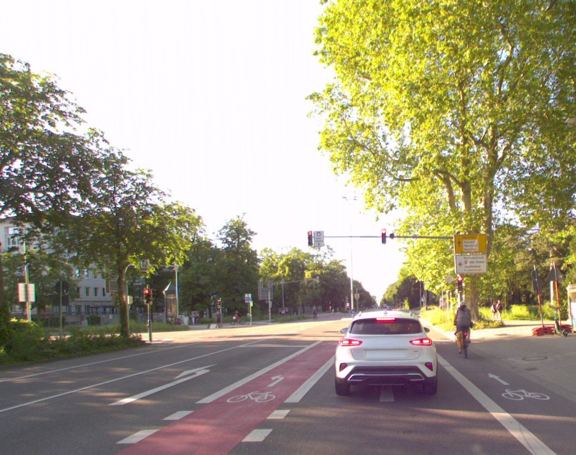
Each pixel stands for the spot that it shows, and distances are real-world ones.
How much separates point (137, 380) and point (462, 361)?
8096 mm

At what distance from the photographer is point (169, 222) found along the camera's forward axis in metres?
24.2

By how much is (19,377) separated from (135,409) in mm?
7313

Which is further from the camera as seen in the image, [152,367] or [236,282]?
[236,282]

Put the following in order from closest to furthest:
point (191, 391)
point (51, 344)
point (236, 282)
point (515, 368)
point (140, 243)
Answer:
point (191, 391) < point (515, 368) < point (51, 344) < point (140, 243) < point (236, 282)

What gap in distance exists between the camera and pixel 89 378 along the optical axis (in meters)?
10.8

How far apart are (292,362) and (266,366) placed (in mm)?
932

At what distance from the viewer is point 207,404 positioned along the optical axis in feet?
22.3

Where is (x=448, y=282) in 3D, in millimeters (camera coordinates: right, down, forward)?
(8889, 2844, 21509)

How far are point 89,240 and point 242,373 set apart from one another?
14668 mm

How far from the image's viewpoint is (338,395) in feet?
21.6

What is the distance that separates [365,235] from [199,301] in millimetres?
47885

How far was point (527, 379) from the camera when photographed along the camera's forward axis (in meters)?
7.57

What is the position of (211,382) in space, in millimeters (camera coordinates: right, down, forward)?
(-1593, 3284, 9009)

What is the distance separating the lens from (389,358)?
6353 mm

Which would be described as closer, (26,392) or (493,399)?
(493,399)

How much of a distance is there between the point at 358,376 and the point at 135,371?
23.5 feet

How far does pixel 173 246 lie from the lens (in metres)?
26.0

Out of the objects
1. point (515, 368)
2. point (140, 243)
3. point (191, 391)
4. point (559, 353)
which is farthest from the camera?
point (140, 243)

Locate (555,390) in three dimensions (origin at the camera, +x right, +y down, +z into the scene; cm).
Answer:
(481, 284, 629)

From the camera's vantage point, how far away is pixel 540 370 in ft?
26.6

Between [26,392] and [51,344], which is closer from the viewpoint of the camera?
[26,392]

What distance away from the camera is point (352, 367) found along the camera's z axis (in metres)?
6.50
